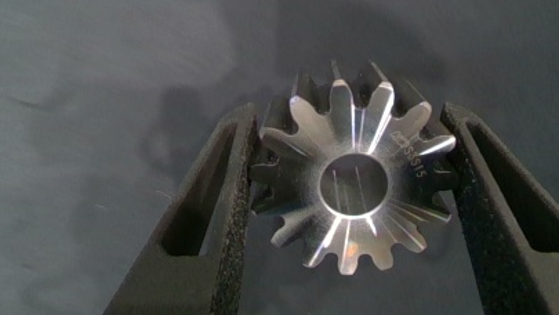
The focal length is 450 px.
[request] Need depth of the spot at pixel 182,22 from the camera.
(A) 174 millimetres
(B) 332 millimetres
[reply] (A)
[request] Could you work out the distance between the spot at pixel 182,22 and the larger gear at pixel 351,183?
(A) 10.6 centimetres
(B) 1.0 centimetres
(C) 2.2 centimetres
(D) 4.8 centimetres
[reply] (A)
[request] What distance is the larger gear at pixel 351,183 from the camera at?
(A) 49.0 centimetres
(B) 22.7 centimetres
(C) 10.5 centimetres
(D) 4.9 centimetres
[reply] (C)
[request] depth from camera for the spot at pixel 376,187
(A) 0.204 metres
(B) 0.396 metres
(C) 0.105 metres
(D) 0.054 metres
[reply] (C)
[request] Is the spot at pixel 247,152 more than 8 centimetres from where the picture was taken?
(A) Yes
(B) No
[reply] (A)
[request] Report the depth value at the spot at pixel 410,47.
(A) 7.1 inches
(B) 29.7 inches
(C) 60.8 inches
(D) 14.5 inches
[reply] (A)
